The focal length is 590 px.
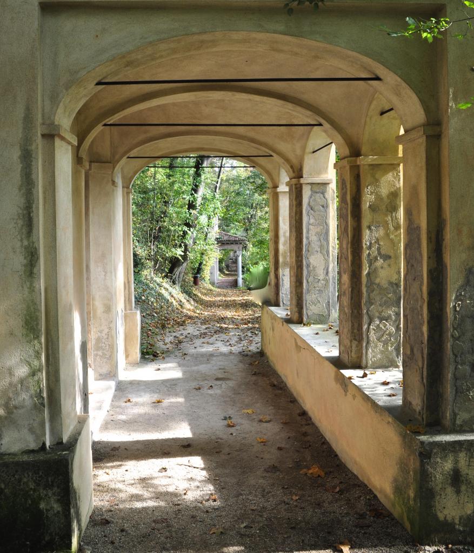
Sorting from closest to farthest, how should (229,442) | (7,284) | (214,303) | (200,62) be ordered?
(7,284) → (200,62) → (229,442) → (214,303)

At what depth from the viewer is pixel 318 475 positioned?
611cm

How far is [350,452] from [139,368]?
6.31m

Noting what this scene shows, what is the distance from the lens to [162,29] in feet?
14.6

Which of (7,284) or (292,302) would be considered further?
(292,302)

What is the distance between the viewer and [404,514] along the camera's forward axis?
4656 millimetres

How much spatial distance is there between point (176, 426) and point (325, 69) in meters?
4.83

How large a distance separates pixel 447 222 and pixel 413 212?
17.1 inches

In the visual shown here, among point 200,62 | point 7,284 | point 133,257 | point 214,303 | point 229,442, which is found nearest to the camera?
point 7,284

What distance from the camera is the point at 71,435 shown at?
4.68 metres

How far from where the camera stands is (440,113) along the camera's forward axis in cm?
457

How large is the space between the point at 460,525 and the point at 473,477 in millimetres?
371

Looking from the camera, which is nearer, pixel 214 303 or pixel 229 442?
pixel 229 442

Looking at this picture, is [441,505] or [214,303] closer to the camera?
[441,505]

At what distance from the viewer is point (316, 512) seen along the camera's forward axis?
5.14m

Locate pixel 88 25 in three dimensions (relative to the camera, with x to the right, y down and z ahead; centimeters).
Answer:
(-112, -189, 442)

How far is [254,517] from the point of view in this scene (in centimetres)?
511

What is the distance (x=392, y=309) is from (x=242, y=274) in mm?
38505

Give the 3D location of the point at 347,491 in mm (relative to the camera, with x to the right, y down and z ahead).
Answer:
(1051, 2047, 5609)

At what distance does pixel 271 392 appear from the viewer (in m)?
9.68

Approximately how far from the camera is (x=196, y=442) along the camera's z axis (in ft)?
23.8

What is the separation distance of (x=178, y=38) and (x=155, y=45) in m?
0.18

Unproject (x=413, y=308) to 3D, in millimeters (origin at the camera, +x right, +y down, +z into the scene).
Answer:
(1480, 266, 4945)
